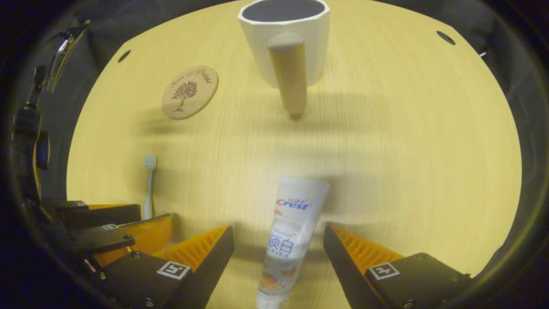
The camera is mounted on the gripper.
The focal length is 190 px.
Prompt: I need to know which of the cup @ <285, 31> and the spot at pixel <419, 87> is farther from the camera.
Response: spot at pixel <419, 87>

Prompt: For the spot at pixel <285, 72> and the spot at pixel <257, 270>, which is farther from the camera?
Response: spot at pixel <257, 270>

Prompt: How far is the spot at pixel <253, 199> from where the picture was taken in cm?
Response: 17.3

Prompt: closer one? the spot at pixel <167, 113> / the spot at pixel <425, 225>
Response: spot at pixel <425, 225>

Prompt: Estimate depth: the spot at pixel <397, 58>. In cm, please.
Response: 17.8

